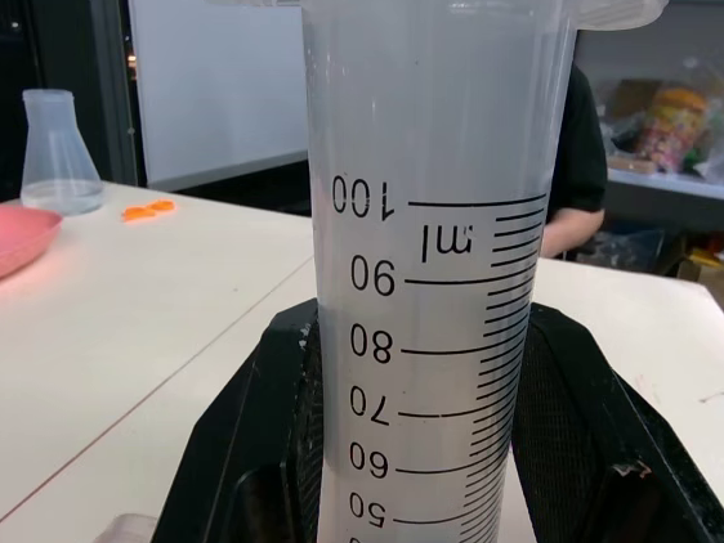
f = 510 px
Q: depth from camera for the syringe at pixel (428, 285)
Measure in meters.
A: 0.07 m.
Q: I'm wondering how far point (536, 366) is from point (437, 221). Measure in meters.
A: 0.03 m.
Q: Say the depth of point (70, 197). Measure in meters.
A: 0.59 m.
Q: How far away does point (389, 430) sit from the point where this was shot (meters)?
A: 0.08 m.
